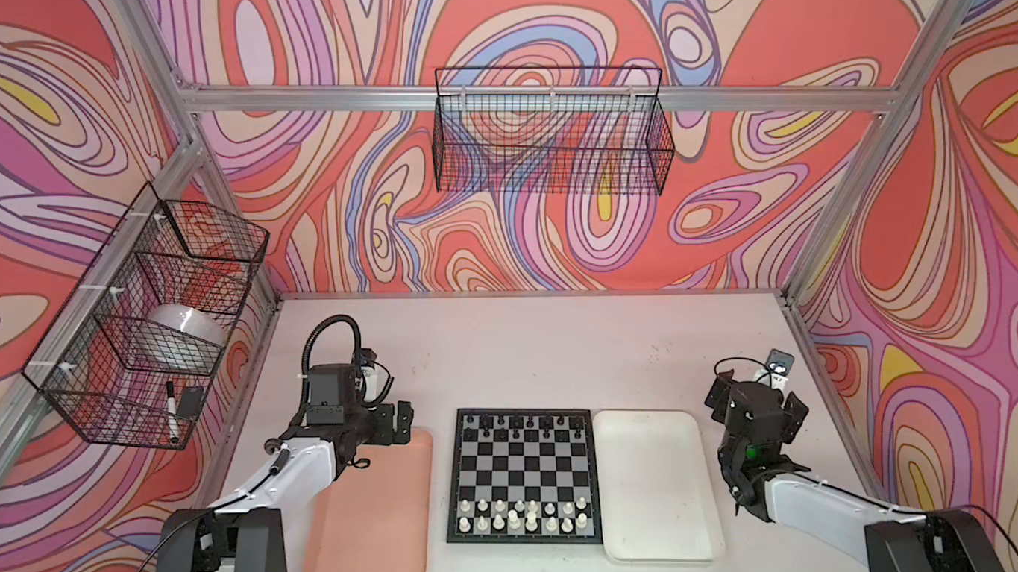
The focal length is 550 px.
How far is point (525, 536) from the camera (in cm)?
86.8
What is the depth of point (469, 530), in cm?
86.7
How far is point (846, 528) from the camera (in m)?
0.54
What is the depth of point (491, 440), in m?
0.98
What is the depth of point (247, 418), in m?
1.03
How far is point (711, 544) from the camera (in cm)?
87.7
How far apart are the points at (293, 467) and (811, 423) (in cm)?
92.4
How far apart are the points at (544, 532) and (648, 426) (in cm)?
28.4
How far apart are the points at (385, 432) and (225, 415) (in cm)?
43.9
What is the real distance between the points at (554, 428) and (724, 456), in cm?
31.9
